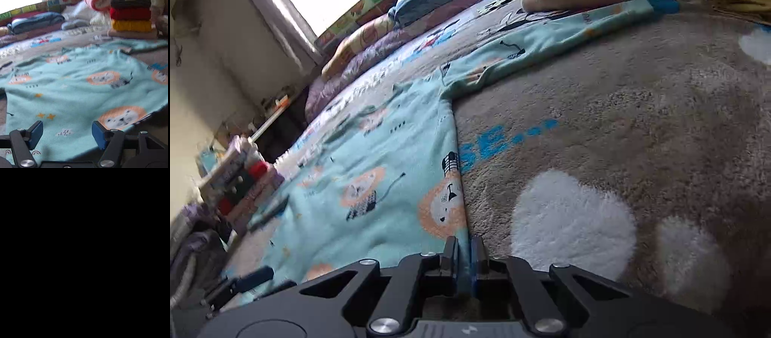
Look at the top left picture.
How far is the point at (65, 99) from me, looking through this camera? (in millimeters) 219 mm
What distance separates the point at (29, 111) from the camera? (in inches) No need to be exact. 8 in
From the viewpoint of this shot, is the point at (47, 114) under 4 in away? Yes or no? No
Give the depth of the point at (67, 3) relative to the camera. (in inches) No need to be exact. 65 in
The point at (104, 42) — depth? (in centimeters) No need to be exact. 53 cm
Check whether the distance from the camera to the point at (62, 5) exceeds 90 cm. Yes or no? Yes
